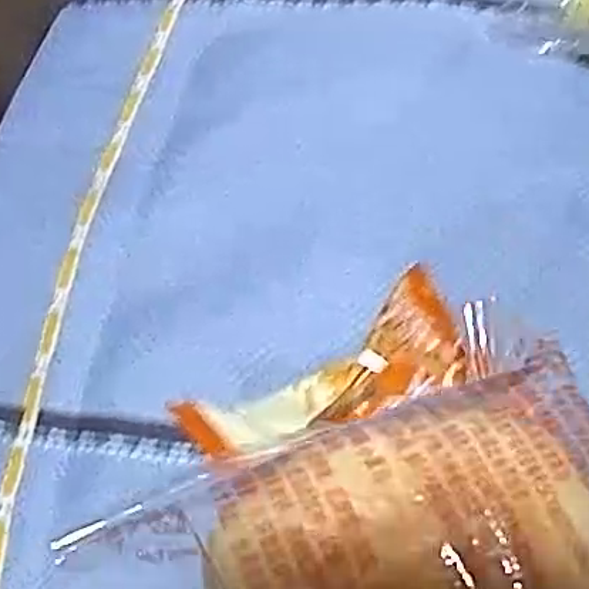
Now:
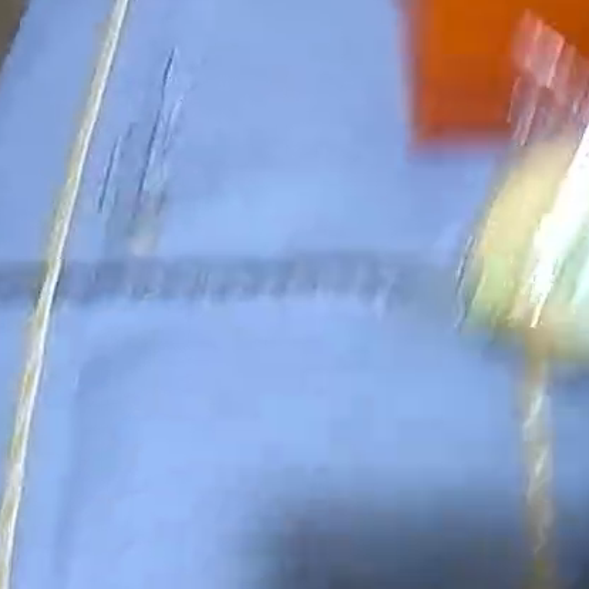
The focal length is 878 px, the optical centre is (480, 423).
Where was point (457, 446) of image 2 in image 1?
[547, 132]
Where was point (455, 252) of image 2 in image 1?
out of view
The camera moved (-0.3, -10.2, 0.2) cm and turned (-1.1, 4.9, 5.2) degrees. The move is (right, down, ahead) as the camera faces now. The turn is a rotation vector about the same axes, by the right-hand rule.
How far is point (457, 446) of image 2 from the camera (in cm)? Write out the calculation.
Match in image 1: (547, 132)
Lens distortion: too large to triangulate
Depth ~ 25.8 cm
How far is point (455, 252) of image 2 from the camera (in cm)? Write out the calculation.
Match in image 1: out of view, so can't triangulate
Depth ~ 28.0 cm
